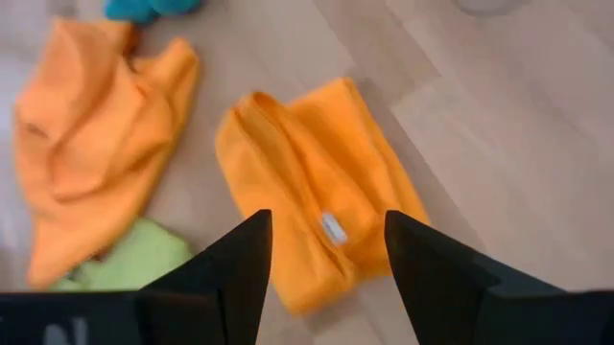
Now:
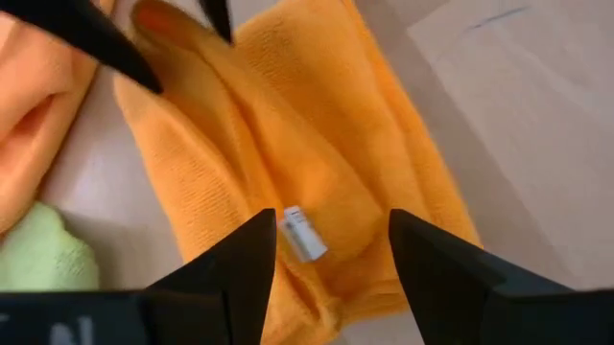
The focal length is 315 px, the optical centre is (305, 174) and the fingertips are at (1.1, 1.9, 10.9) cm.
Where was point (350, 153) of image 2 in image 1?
[360, 181]
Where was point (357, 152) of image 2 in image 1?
[364, 181]
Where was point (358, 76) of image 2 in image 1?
[361, 135]
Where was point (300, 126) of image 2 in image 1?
[331, 163]
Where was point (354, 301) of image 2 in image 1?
[365, 268]
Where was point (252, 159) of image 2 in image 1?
[303, 182]
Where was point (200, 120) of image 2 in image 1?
[273, 158]
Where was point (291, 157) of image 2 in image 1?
[324, 181]
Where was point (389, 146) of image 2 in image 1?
[380, 175]
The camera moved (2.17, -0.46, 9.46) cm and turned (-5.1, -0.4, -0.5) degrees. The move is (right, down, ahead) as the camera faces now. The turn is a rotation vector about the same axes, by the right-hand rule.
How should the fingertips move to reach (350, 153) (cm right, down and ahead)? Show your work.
Same point in image 1: (360, 181)
Lens distortion: small
Corrected for the turn = (360, 181) rotated by (5.1, 0.4, 0.5) degrees = (362, 153)
Parallax in x = 362 - 350 = 12 px
Pixels from centre = 362 - 305 = 57 px
Depth = (focal length · move right - pixels from centre · move ahead) / parallax = (315 · 2.17 - 57 · 9.46) / 12 = (683.55 - 539.22) / 12 = 144.33 / 12 = 12.0 cm
Right of the camera = (x - centre x) · depth / focal length = (350 - 305) · 12.0 / 315 = 1.7 cm
Down from the camera = (y - centre y) · depth / focal length = (153 - 174) · 12.0 / 315 = -0.8 cm
Offset = (right, down, depth) - fingertips = (1.7, -0.8, 12.0) - (1.1, 1.9, 10.9) = (0.6, -2.7, 1.1) cm
Between the fingers? no
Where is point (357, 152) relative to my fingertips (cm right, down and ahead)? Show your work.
Same point in image 1: (364, 181)
Lens distortion: small
Corrected for the turn = (364, 181) rotated by (5.1, 0.4, 0.5) degrees = (366, 153)
Parallax in x = 366 - 357 = 9 px, too small to triangulate
Depth ≈ 13.0 cm
Right of the camera = (x - centre x) · depth / focal length = (357 - 305) · 13.0 / 315 = 2.1 cm
Down from the camera = (y - centre y) · depth / focal length = (152 - 174) · 13.0 / 315 = -0.9 cm
Offset = (right, down, depth) - fingertips = (2.1, -0.9, 13.0) - (1.1, 1.9, 10.9) = (1.0, -2.8, 2.1) cm
Between the fingers? no
